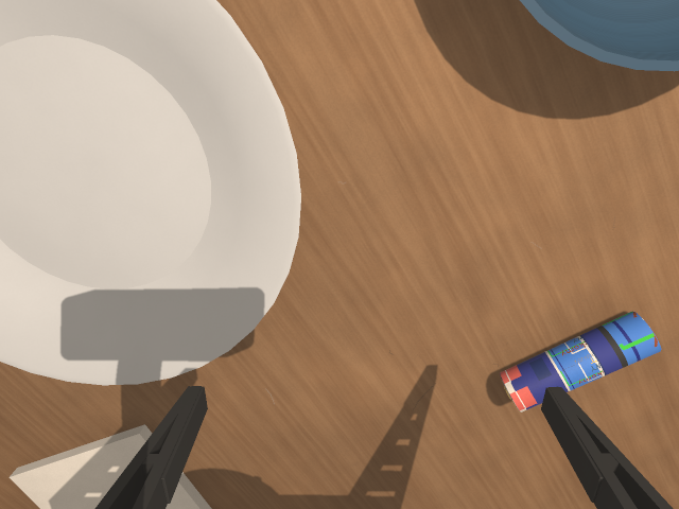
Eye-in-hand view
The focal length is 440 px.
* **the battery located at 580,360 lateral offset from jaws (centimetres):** right 10.0
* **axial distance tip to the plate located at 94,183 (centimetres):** 7.9
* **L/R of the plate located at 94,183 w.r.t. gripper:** left
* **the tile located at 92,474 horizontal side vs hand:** left
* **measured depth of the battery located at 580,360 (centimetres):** 20.7
